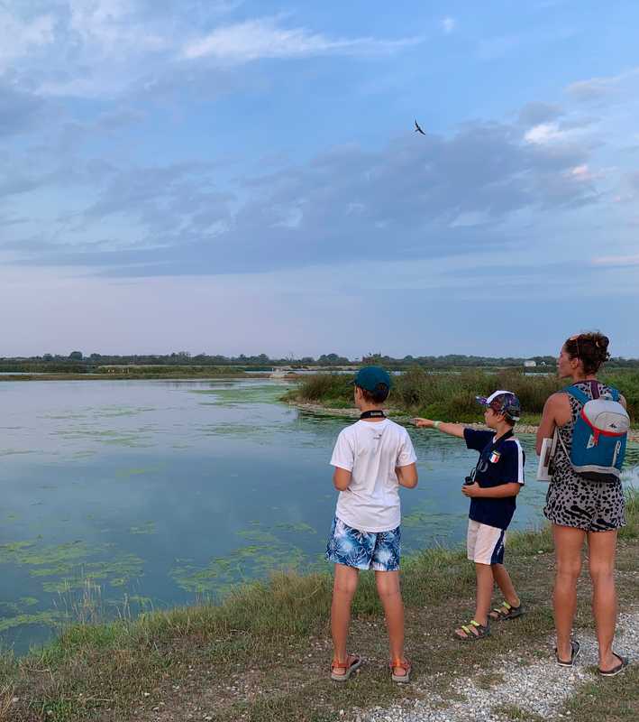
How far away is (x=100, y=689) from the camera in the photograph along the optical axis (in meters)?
2.76

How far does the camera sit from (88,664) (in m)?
3.04

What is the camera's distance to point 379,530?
273 centimetres

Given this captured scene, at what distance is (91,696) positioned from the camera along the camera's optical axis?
269cm

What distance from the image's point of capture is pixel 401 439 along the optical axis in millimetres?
2760

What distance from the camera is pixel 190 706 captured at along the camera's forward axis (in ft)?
8.57

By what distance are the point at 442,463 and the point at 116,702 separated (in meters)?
10.6

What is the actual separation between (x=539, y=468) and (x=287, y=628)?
157cm

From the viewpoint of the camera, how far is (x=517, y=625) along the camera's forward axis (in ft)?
11.3

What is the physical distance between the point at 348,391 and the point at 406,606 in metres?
22.4

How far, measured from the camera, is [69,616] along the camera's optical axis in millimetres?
4844

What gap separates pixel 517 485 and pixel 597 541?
49 cm

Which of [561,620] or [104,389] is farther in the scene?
[104,389]

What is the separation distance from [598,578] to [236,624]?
1.89 metres

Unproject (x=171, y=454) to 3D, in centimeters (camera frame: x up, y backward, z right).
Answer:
(-195, -1342, -310)

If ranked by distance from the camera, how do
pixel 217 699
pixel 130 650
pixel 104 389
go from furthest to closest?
1. pixel 104 389
2. pixel 130 650
3. pixel 217 699

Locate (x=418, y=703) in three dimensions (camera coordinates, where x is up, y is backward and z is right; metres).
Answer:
(-1.39, -2.61, 0.40)

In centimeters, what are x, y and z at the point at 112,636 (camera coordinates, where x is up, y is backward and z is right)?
(-158, -368, -119)

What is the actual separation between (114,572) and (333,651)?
3.48 meters

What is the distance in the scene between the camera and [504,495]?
3.21 meters

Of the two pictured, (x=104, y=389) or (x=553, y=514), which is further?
(x=104, y=389)

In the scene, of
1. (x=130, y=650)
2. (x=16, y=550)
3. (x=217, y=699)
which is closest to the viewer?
(x=217, y=699)
